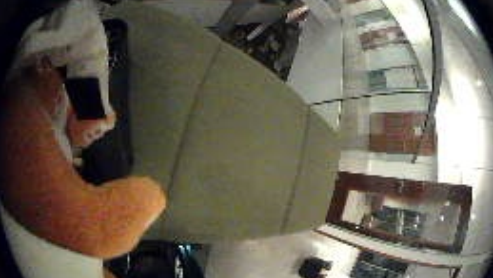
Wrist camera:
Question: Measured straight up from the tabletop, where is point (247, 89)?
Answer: Approximately 0.0 cm

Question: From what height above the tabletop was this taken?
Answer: Approximately 44.3 cm

